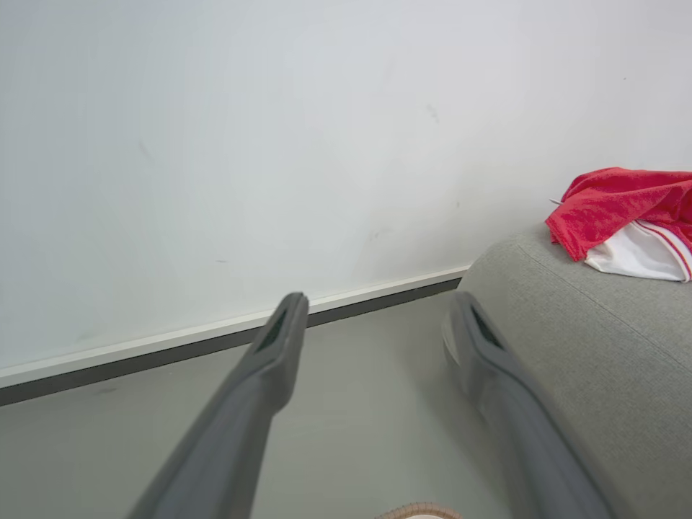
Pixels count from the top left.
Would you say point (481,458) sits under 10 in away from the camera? no
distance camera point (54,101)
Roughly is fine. The depth is 15 in.
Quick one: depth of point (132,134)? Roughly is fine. Its depth is about 17 in.
